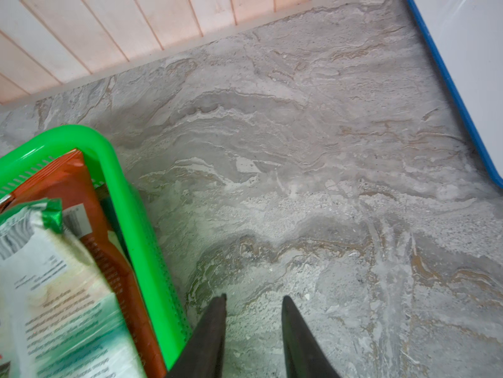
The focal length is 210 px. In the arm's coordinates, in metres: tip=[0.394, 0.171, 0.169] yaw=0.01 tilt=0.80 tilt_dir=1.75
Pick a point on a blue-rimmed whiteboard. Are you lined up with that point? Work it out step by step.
Blue-rimmed whiteboard: pixel (497, 43)
Going straight down, the gripper lands at: (279, 280)
Gap right in the image ~ 0.273 m
Gap up in the image ~ 0.251 m
Image right, in the arm's axes = (cos(yaw), sin(yaw)) = (cos(0.01), sin(0.01)) = (1.000, 0.010)
Image up, in the arm's axes = (-sin(yaw), cos(yaw)) = (-0.010, 1.000)
Move = gap right * image right + gap up * image up = 0.273 * (1.000, 0.010) + 0.251 * (-0.010, 1.000) = (0.270, 0.254) m
Goal = tip + move = (0.394, 0.171) + (0.270, 0.254) = (0.664, 0.425) m
Distance to move = sqrt(0.270**2 + 0.254**2) = 0.371 m
Lined up (within 0.02 m)? 0.371 >= 0.02, so no
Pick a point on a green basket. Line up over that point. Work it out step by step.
Green basket: pixel (4, 175)
Going straight down, the gripper lands at: (279, 280)
Gap right in the image ~ -0.285 m
Gap up in the image ~ 0.099 m
Image right, in the arm's axes = (cos(yaw), sin(yaw)) = (cos(0.01), sin(0.01)) = (1.000, 0.010)
Image up, in the arm's axes = (-sin(yaw), cos(yaw)) = (-0.010, 1.000)
Move = gap right * image right + gap up * image up = -0.285 * (1.000, 0.010) + 0.099 * (-0.010, 1.000) = (-0.286, 0.096) m
Goal = tip + move = (0.394, 0.171) + (-0.286, 0.096) = (0.108, 0.267) m
Distance to move = sqrt((-0.286)**2 + 0.096**2) = 0.302 m
Already lined up (within 0.02 m)? 0.302 >= 0.02, so no
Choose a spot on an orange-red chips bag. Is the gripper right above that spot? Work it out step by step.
Orange-red chips bag: pixel (63, 180)
Going straight down, the gripper lands at: (279, 280)
Gap right in the image ~ -0.219 m
Gap up in the image ~ 0.093 m
Image right, in the arm's axes = (cos(yaw), sin(yaw)) = (cos(0.01), sin(0.01)) = (1.000, 0.010)
Image up, in the arm's axes = (-sin(yaw), cos(yaw)) = (-0.010, 1.000)
Move = gap right * image right + gap up * image up = -0.219 * (1.000, 0.010) + 0.093 * (-0.010, 1.000) = (-0.220, 0.091) m
Goal = tip + move = (0.394, 0.171) + (-0.220, 0.091) = (0.174, 0.262) m
Distance to move = sqrt((-0.220)**2 + 0.091**2) = 0.238 m
Lined up (within 0.02 m)? 0.238 >= 0.02, so no
